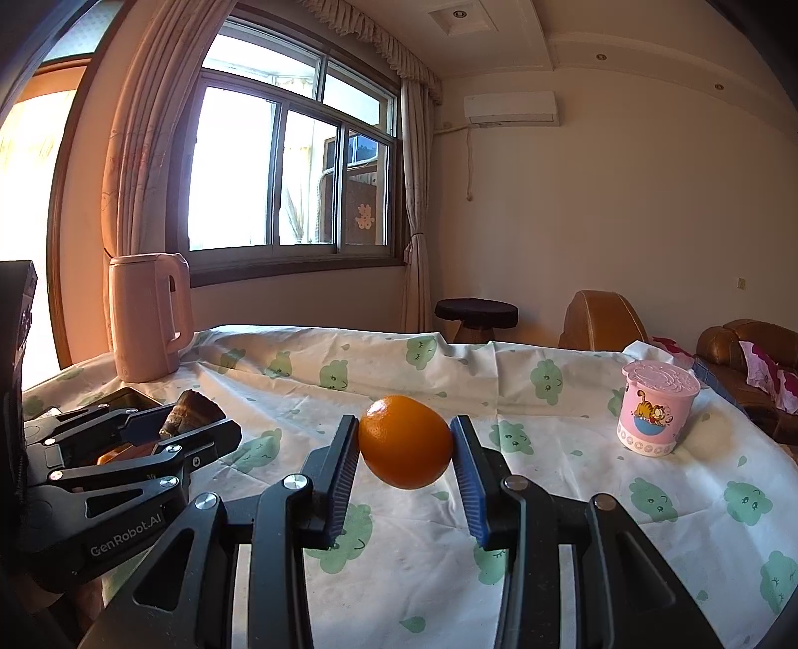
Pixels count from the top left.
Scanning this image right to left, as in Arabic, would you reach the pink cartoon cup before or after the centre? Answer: Before.
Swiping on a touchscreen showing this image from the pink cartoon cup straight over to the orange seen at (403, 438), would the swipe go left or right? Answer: Left.
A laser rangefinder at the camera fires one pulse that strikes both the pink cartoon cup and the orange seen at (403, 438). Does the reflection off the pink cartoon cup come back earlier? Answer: No.
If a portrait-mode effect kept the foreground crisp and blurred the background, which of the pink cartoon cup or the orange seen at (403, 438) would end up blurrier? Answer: The pink cartoon cup.
